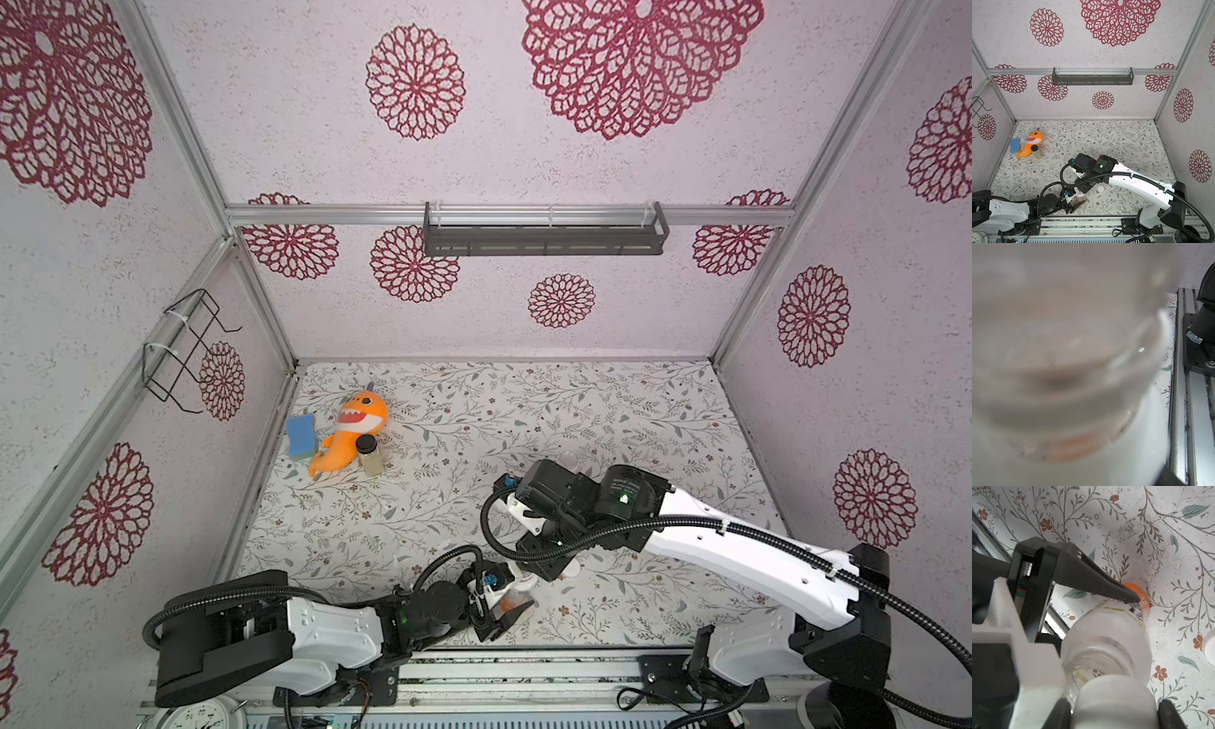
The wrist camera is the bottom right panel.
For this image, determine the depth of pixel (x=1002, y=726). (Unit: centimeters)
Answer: Roughly 9.0 cm.
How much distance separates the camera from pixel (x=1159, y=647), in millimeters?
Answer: Roughly 279 mm from the viewpoint.
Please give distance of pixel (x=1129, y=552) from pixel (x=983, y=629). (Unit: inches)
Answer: Best guess: 7.9 in.
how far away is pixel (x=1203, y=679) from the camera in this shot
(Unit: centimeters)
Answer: It's about 27.2 cm away.
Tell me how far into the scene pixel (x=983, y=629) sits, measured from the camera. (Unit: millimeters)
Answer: Roughly 106 mm from the viewpoint.
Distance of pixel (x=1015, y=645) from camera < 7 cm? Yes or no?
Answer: No
